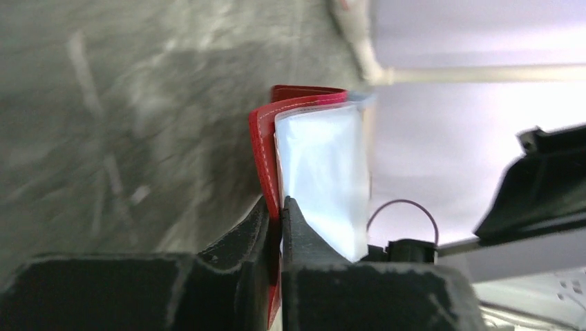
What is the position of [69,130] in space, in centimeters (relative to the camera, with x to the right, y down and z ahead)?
(-7.3, -1.2, 9.6)

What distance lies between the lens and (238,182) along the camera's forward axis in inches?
7.60

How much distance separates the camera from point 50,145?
9.2 centimetres

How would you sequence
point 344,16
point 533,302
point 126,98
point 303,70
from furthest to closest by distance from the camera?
point 533,302 → point 344,16 → point 303,70 → point 126,98

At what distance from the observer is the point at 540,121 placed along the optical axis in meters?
0.58

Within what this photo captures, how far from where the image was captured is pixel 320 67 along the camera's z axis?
1.037 feet

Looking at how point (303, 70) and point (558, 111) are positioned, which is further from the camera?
point (558, 111)

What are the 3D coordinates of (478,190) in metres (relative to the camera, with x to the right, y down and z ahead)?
(0.426, 0.053, 0.676)

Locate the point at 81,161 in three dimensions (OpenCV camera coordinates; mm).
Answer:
(-72, -2, 101)

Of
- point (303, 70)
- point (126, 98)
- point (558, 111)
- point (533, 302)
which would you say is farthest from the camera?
point (558, 111)

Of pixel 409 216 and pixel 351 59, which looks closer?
pixel 351 59

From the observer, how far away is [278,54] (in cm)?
22.4

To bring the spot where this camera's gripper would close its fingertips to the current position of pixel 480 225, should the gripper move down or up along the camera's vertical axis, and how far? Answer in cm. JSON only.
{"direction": "down", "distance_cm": 2.2}

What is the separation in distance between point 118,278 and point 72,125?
88 mm

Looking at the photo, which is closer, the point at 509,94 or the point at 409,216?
the point at 509,94

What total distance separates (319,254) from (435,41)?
2.175 ft

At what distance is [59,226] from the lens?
97 millimetres

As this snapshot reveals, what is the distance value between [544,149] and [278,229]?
22.6 centimetres

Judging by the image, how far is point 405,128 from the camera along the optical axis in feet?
2.28

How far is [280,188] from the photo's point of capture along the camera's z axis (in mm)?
124

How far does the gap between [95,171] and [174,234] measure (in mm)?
53

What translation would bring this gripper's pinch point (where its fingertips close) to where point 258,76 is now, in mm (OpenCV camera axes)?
(-17, -79, 51)

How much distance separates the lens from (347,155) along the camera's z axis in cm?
17.2

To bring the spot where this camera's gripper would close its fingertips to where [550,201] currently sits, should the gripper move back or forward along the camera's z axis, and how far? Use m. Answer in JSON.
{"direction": "forward", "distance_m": 0.035}

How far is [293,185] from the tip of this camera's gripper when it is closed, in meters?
0.01

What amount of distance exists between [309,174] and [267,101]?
0.295ft

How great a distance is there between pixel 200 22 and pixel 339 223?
12.8cm
